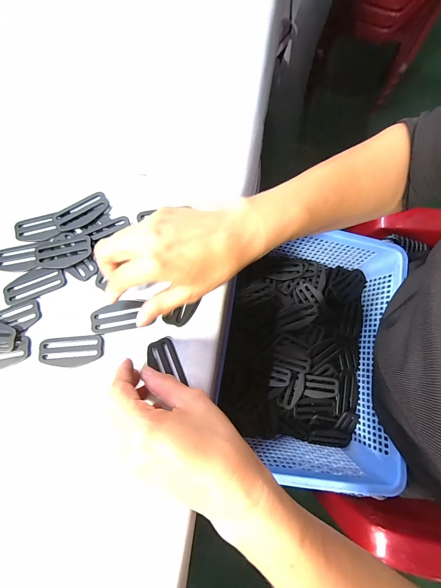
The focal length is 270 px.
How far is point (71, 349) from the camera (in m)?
0.255
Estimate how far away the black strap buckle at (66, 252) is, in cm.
27.6
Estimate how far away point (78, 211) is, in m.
0.285
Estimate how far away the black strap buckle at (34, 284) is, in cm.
27.3
